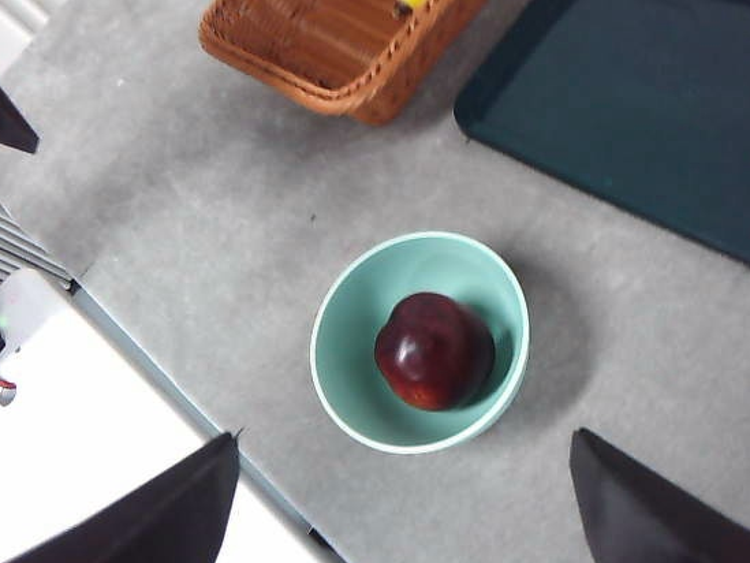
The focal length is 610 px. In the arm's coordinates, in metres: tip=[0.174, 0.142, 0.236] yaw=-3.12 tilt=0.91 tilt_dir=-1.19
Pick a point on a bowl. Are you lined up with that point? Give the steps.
Bowl: at (346, 373)
Going straight down, the gripper lands at: (581, 546)
Offset right in the image ≈ -0.113 m
Offset up in the image ≈ 0.089 m
Image right, in the arm's axes = (cos(yaw), sin(yaw)) = (cos(-3.12), sin(-3.12)) = (-1.000, -0.022)
Image up, in the arm's axes = (-sin(yaw), cos(yaw)) = (0.022, -1.000)
Move = offset right * image right + offset up * image up = -0.113 * (-1.000, -0.022) + 0.089 * (0.022, -1.000) = (0.115, -0.087) m
New position = tip + move = (0.174, 0.142) + (0.115, -0.087) = (0.289, 0.055) m
Length of the move = sqrt(0.115^2 + (-0.087)^2) = 0.144 m
Lined up (within 0.02 m)? 0.144 >= 0.02, so no
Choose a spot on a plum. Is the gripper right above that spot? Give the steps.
Plum: at (432, 350)
Going straight down, the gripper lands at: (581, 546)
Offset right in the image ≈ -0.052 m
Offset up in the image ≈ 0.086 m
Image right, in the arm's axes = (cos(yaw), sin(yaw)) = (cos(-3.12), sin(-3.12)) = (-1.000, -0.022)
Image up, in the arm's axes = (-sin(yaw), cos(yaw)) = (0.022, -1.000)
Move = offset right * image right + offset up * image up = -0.052 * (-1.000, -0.022) + 0.086 * (0.022, -1.000) = (0.054, -0.085) m
New position = tip + move = (0.174, 0.142) + (0.054, -0.085) = (0.228, 0.057) m
Length of the move = sqrt(0.054^2 + (-0.085)^2) = 0.101 m
Lined up (within 0.02 m)? 0.101 >= 0.02, so no
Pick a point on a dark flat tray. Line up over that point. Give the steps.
Dark flat tray: at (667, 112)
Going straight down, the gripper lands at: (581, 546)
Offset right in the image ≈ 0.079 m
Offset up in the image ≈ 0.237 m
Image right, in the arm's axes = (cos(yaw), sin(yaw)) = (cos(-3.12), sin(-3.12)) = (-1.000, -0.022)
Image up, in the arm's axes = (-sin(yaw), cos(yaw)) = (0.022, -1.000)
Move = offset right * image right + offset up * image up = 0.079 * (-1.000, -0.022) + 0.237 * (0.022, -1.000) = (-0.074, -0.239) m
New position = tip + move = (0.174, 0.142) + (-0.074, -0.239) = (0.100, -0.097) m
Length of the move = sqrt((-0.074)^2 + (-0.239)^2) = 0.250 m
Lined up to begin with (within 0.02 m)? 0.250 >= 0.02, so no
